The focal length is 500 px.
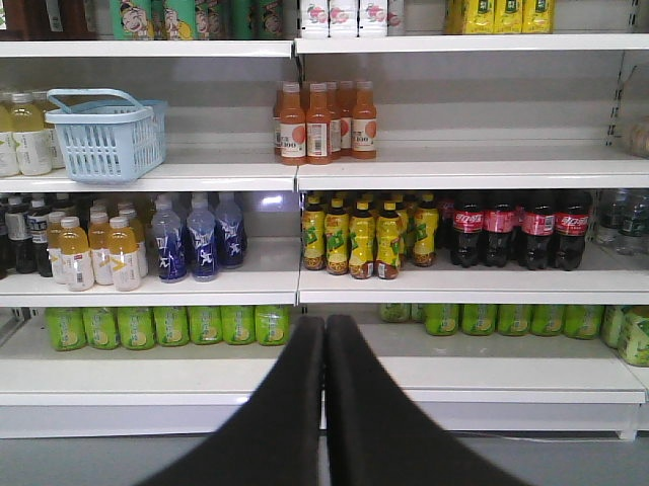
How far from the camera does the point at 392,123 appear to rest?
1455 mm

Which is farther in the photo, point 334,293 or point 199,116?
point 199,116

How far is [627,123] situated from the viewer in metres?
1.44

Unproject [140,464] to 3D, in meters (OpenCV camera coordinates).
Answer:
(-0.457, 0.597, 1.279)

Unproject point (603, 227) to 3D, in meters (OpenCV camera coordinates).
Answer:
(0.837, -0.002, 1.502)

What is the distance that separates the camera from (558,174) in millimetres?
1153

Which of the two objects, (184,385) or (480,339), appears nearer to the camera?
(184,385)

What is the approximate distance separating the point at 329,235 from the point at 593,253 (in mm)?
781

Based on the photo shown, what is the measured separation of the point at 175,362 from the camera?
4.631 feet

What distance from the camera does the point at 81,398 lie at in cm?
129.1

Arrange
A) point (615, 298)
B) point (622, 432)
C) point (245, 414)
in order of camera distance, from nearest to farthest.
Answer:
1. point (245, 414)
2. point (615, 298)
3. point (622, 432)

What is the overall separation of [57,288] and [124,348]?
0.948ft

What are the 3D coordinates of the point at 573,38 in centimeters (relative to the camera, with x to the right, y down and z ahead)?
(51.9, -39.1, 104.2)

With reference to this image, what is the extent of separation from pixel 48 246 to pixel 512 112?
51.10 inches

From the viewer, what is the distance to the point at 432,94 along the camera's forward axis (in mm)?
1427

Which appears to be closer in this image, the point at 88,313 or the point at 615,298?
the point at 615,298

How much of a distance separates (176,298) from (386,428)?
1.26 m

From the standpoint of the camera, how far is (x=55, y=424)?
134.6 centimetres

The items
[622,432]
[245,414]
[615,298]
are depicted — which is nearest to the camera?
[245,414]

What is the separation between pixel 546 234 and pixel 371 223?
462 mm

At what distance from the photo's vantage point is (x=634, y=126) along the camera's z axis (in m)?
1.32

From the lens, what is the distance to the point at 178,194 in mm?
1325

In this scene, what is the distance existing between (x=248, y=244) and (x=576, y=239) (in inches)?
36.02
